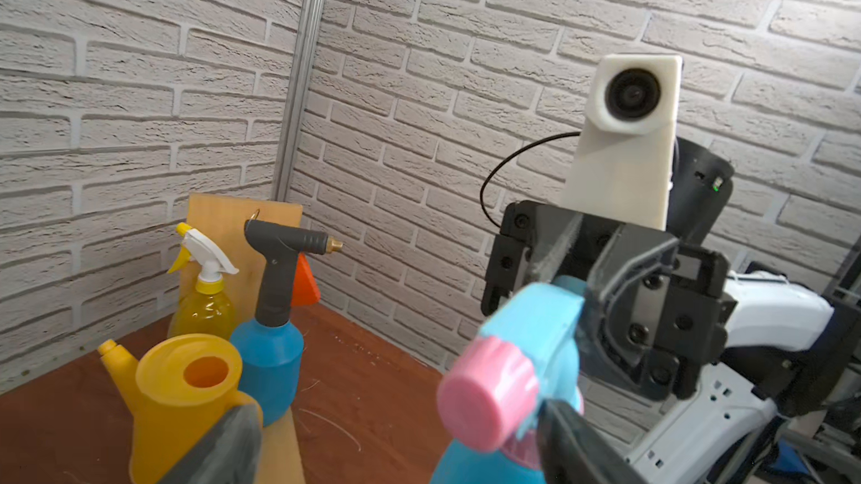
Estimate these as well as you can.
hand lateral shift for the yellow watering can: 8.3in left.
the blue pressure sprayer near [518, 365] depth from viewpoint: 3.3in.
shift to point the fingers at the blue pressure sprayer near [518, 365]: 1.0in right, then 0.8in up.
